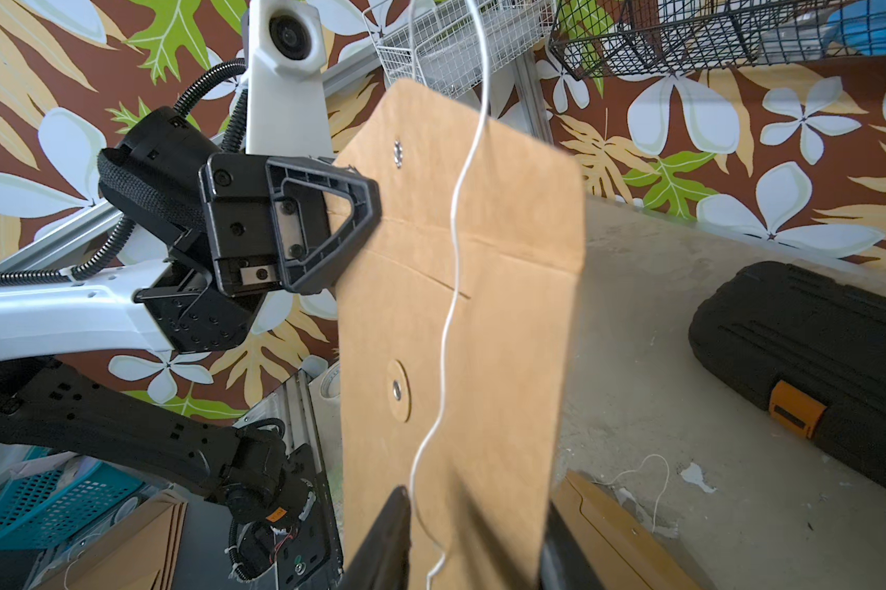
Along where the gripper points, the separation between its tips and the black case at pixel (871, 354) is 20.3 cm.
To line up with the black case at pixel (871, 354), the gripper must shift right.
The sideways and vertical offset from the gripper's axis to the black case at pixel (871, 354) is 36.5 cm right and 9.2 cm down.
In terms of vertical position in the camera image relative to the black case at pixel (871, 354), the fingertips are further down.
